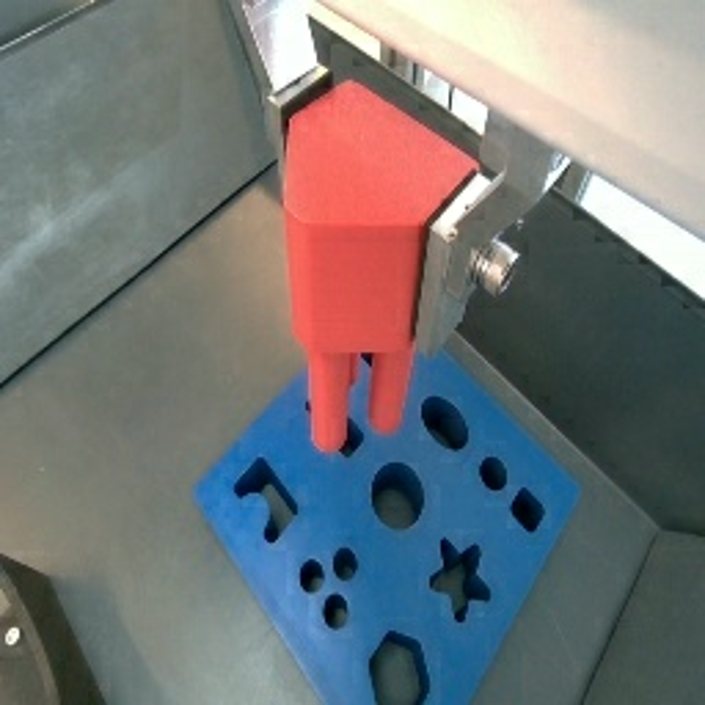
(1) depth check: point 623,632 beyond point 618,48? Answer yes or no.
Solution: yes
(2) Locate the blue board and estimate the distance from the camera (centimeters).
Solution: 386,538, 33.6 cm
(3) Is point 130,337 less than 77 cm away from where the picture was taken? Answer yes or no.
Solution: yes
